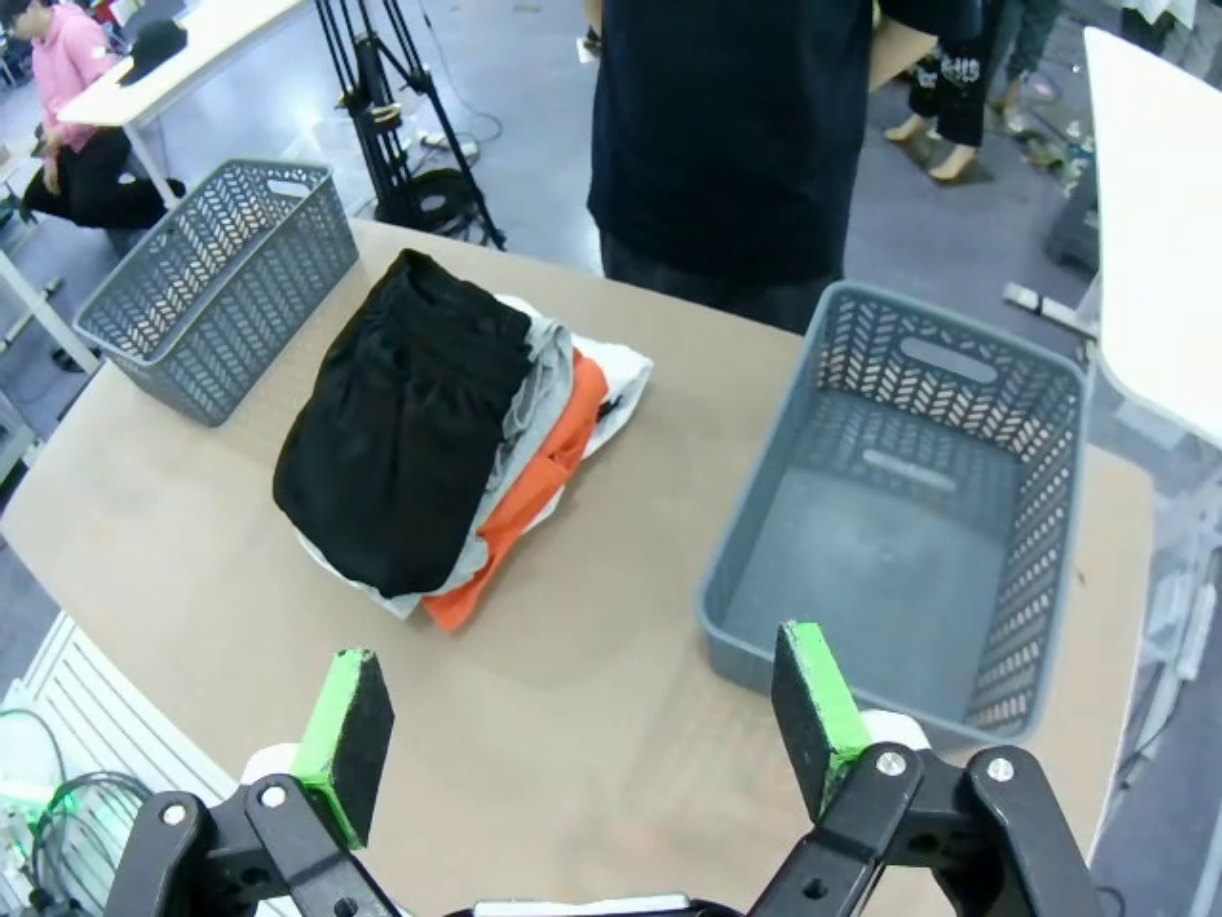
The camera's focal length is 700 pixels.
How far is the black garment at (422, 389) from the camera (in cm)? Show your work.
Actual size ≈ 22.2 cm
Edges: (338, 569), (472, 286)
Apparent size = √((472 - 338)² + (569 - 286)²) = 313 px
Depth = focal length · actual size / apparent size = 700 · 22.2 / 313 = 49.6 cm
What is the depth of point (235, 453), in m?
0.65
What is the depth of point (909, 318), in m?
0.50
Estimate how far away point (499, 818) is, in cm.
45.8
